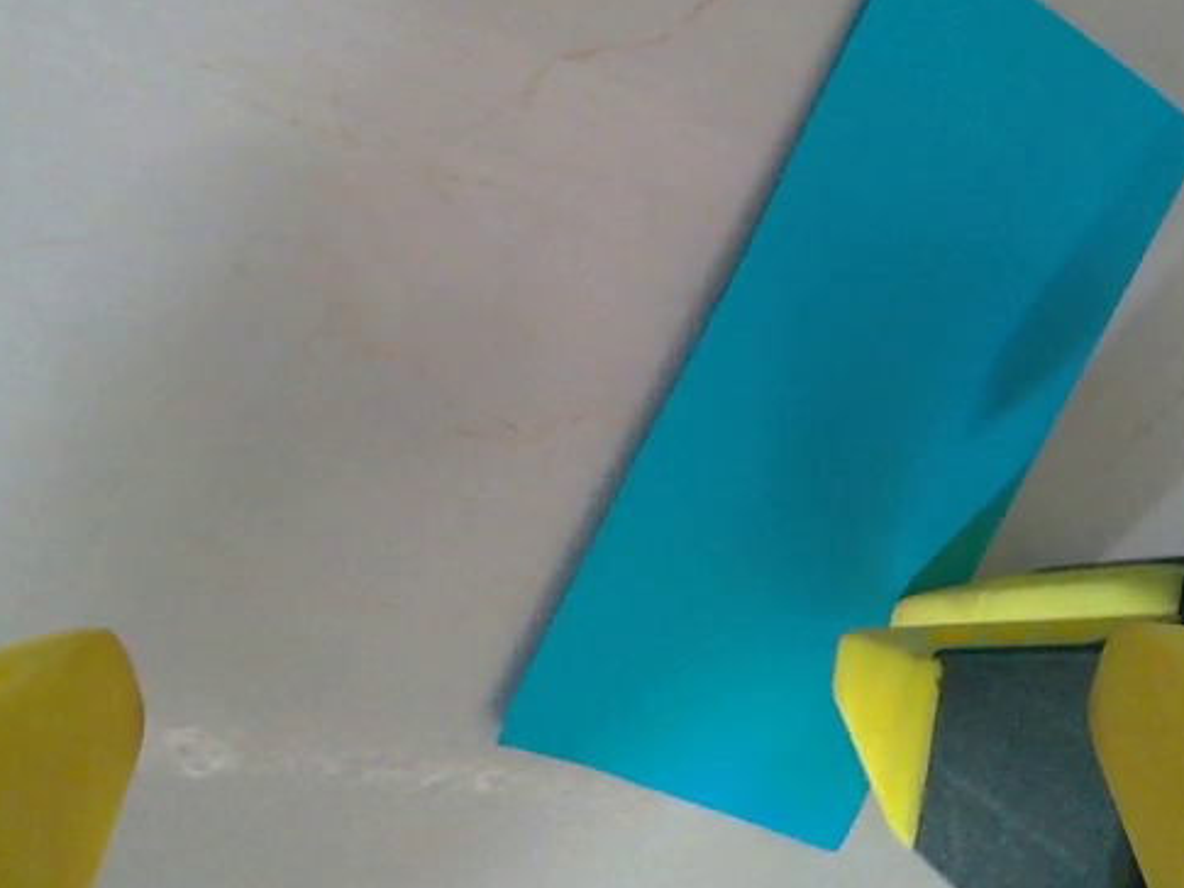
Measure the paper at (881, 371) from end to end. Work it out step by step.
Real size ≈ 19.9 cm
Edges: (669, 790), (1059, 20)
Apparent size = √((1059 - 669)² + (790 - 20)²) = 863 px
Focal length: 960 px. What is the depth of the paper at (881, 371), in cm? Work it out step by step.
Distance from the camera = focal length · real size / apparent size = 960 · 19.9 / 863 = 22.1 cm
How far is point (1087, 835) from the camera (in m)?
0.151
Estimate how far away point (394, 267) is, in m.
0.180
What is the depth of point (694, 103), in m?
0.197
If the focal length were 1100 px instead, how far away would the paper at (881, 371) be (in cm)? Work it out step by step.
Distance from the camera = focal length · real size / apparent size = 1100 · 19.9 / 863 = 25.4 cm
